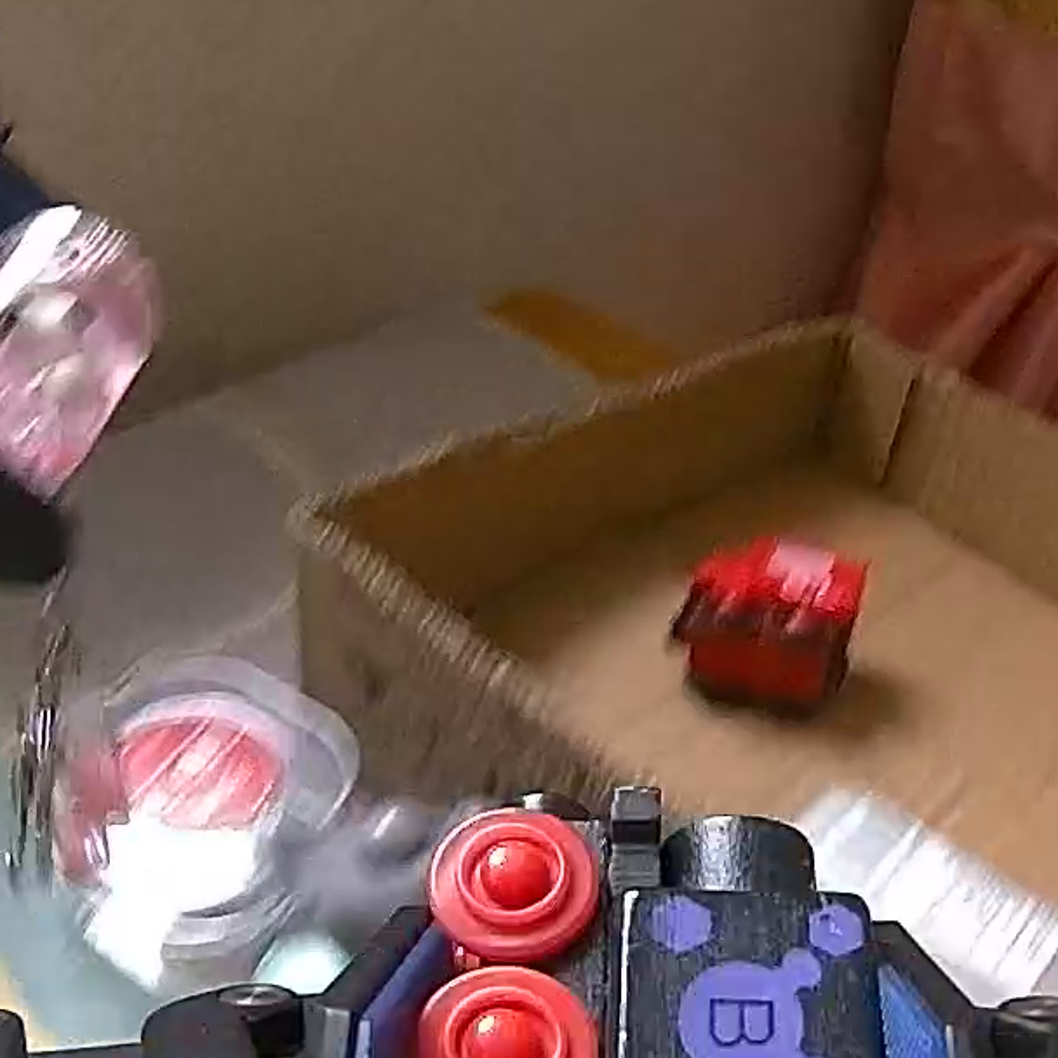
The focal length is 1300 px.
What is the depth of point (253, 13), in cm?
49.6
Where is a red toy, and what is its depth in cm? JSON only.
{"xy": [771, 622], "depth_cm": 38.0}
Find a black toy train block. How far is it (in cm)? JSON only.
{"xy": [696, 1034], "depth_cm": 11.9}
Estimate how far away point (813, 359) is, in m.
0.48
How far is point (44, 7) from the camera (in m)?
0.42
